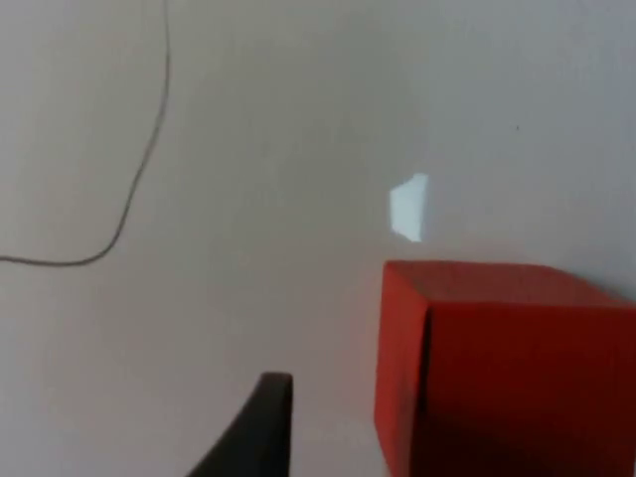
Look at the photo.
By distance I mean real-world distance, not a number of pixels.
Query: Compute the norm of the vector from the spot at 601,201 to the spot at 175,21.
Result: About 0.133 metres.
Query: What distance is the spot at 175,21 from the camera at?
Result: About 0.171 metres.
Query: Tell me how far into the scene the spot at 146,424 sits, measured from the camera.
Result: About 0.182 metres.
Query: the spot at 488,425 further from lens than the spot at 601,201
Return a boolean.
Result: False
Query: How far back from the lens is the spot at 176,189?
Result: About 0.175 metres.
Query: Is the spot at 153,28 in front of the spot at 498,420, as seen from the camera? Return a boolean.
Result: False
